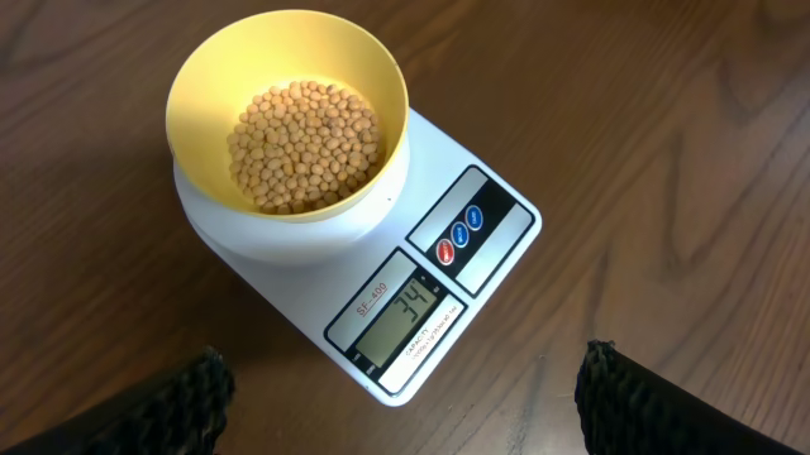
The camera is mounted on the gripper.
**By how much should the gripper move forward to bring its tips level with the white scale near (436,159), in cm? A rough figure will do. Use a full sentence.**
To be level with the white scale near (436,159), the gripper must still advance 19 centimeters.

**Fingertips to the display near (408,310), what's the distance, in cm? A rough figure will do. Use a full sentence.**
The gap from the gripper tips to the display near (408,310) is around 15 centimeters.

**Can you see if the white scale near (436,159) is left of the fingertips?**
no

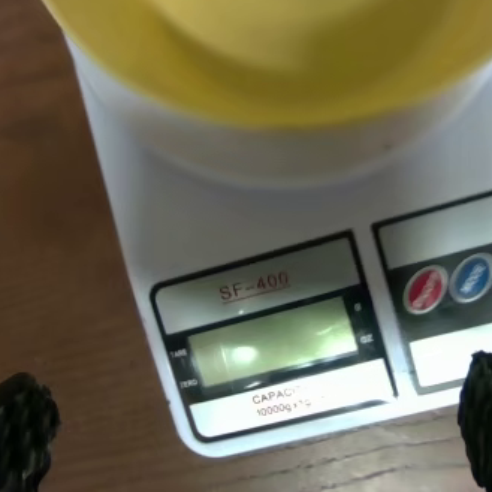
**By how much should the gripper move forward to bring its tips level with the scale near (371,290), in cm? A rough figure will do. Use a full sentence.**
To be level with the scale near (371,290), the gripper must still advance 5 centimeters.

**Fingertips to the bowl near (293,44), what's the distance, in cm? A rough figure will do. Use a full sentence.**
The gap from the gripper tips to the bowl near (293,44) is around 9 centimeters.

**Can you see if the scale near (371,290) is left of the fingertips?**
no

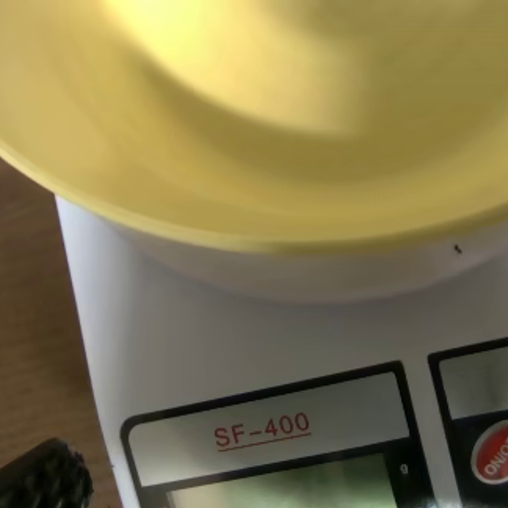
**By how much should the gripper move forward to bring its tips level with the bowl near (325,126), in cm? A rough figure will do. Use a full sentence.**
To be level with the bowl near (325,126), the gripper must still advance 3 centimeters.

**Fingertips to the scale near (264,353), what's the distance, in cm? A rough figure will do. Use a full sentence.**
The gap from the gripper tips to the scale near (264,353) is around 3 centimeters.

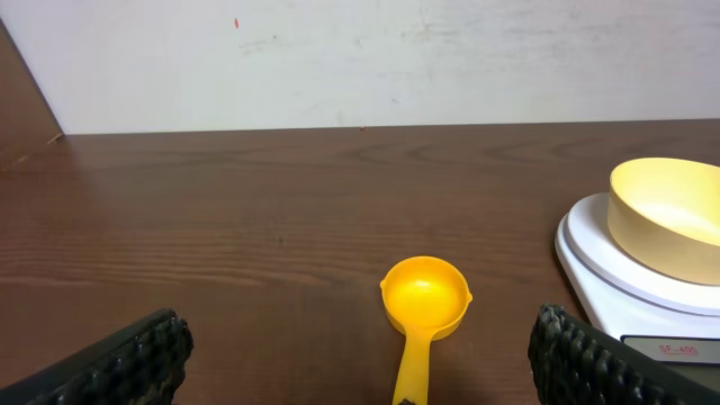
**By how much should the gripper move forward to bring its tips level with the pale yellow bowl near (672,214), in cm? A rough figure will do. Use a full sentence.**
To be level with the pale yellow bowl near (672,214), the gripper must still advance 21 centimeters.

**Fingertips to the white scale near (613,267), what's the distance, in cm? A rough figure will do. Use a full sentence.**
The gap from the gripper tips to the white scale near (613,267) is around 26 centimeters.

